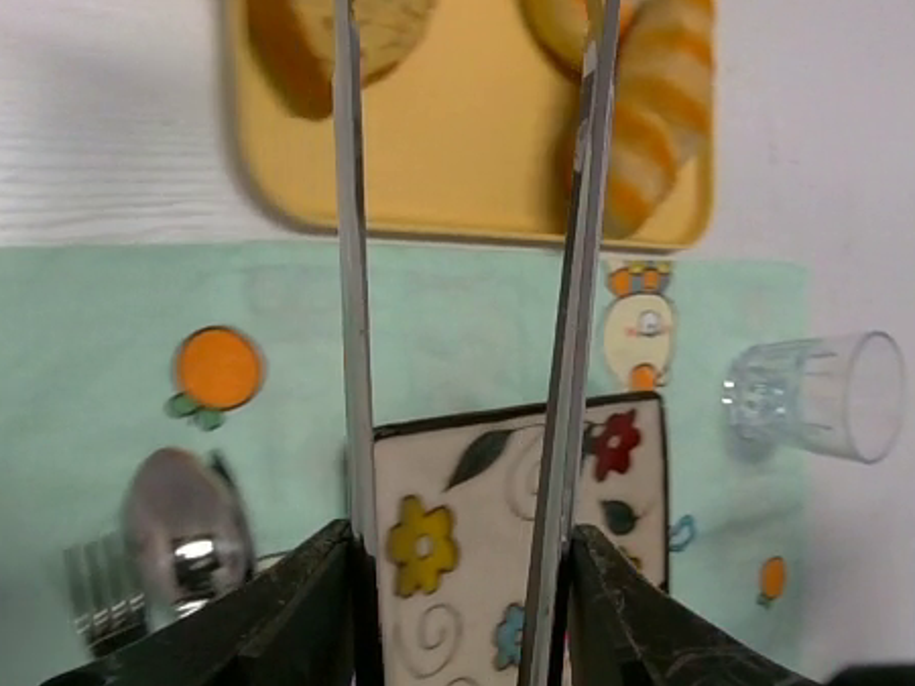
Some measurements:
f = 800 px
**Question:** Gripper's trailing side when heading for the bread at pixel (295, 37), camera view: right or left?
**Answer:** Right

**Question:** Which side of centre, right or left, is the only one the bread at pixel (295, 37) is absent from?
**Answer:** Right

